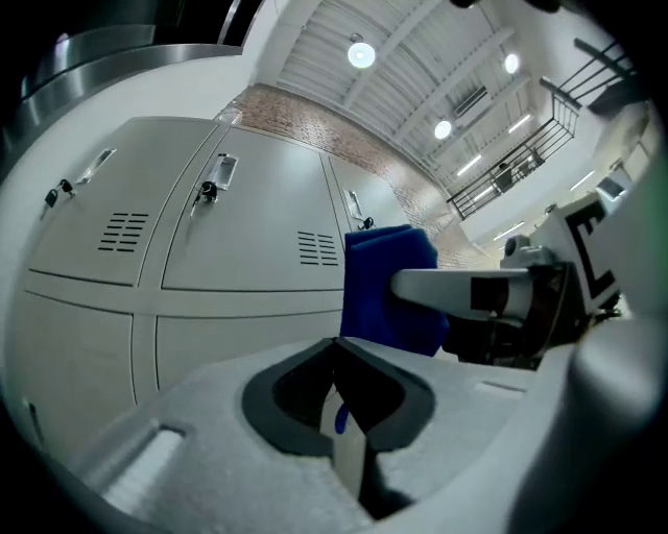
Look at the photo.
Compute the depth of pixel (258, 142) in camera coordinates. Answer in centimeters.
Maybe 30.1 cm.

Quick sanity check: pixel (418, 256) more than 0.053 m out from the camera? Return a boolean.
true

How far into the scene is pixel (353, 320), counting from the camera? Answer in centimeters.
The depth is 12.8 cm.

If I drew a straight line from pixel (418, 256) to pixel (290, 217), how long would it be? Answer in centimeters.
They're about 20.9 cm apart.

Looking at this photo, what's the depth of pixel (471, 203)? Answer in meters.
3.751 m from the camera.

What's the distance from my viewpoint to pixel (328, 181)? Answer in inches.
Somewhere near 14.3 in.

